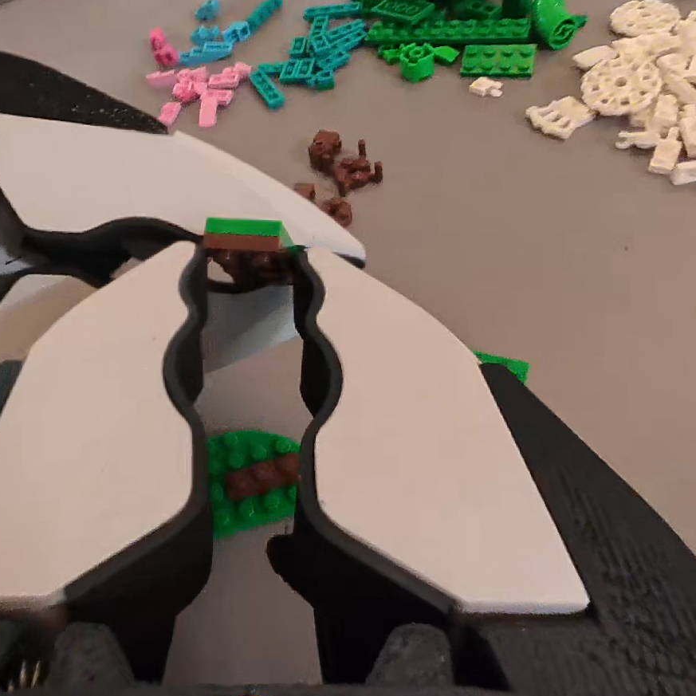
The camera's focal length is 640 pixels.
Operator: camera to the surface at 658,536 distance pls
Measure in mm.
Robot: 78 mm
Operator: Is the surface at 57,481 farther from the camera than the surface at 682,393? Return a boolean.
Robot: false
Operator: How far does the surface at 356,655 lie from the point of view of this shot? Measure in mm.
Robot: 176 mm
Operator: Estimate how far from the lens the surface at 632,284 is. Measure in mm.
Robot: 234 mm
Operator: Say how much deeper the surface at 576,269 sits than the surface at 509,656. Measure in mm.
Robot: 174 mm
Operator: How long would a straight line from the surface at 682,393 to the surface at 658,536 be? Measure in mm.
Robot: 147 mm
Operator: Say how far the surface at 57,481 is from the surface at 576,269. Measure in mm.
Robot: 205 mm
